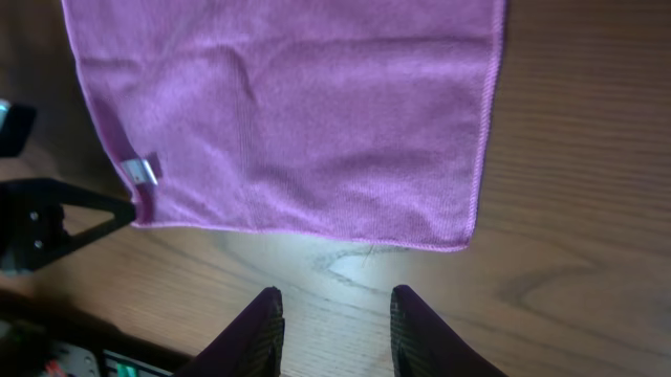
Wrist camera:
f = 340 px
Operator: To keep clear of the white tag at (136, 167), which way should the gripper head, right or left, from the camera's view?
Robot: right
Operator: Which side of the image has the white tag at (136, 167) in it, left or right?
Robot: left
